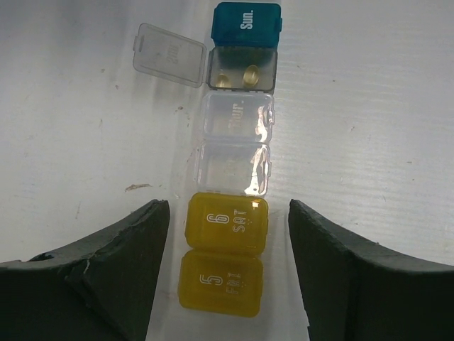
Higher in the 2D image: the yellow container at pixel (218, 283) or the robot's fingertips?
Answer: the robot's fingertips
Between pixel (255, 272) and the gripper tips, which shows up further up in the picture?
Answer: the gripper tips
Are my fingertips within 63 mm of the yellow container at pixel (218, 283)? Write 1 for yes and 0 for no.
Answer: 1
